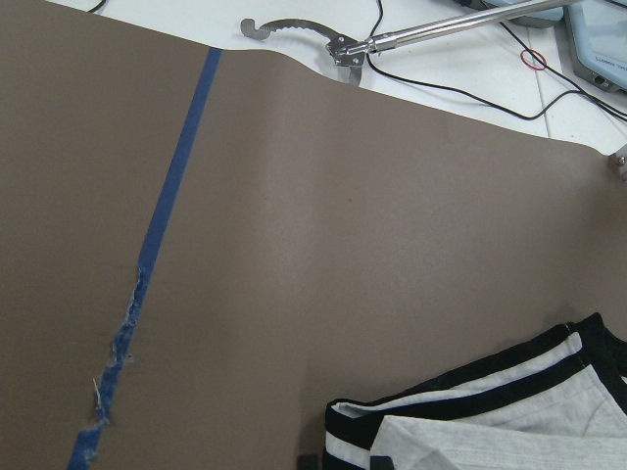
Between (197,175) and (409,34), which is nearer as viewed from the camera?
(197,175)

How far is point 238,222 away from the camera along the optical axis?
0.975 feet

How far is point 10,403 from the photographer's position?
8.67 inches

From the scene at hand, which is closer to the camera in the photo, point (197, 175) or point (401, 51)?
point (197, 175)

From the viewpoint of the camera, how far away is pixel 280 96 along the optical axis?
359mm

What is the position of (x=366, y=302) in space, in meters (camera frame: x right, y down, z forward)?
(0.034, 0.041, 0.293)

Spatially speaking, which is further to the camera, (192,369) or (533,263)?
(533,263)

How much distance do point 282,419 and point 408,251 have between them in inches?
5.59

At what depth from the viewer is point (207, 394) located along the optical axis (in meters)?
0.244

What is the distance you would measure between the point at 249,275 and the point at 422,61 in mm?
445

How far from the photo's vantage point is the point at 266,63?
0.371 m

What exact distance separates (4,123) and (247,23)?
31.7 cm

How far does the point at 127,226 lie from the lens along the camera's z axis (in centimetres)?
27.8

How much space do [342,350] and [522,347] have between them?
12.6 centimetres

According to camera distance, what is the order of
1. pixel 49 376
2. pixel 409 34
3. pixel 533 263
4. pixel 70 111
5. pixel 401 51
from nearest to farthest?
1. pixel 49 376
2. pixel 70 111
3. pixel 533 263
4. pixel 409 34
5. pixel 401 51

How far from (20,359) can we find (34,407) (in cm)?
2.6

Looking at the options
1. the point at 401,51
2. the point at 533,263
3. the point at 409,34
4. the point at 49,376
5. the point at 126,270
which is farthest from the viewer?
the point at 401,51

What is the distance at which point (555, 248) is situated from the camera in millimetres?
355

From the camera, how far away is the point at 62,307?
247mm

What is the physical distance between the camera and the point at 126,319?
0.252 m

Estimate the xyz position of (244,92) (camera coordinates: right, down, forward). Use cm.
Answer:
(-5.4, -11.2, 35.2)

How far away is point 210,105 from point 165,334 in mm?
174

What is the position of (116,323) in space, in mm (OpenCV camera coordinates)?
(-109, 47, 250)
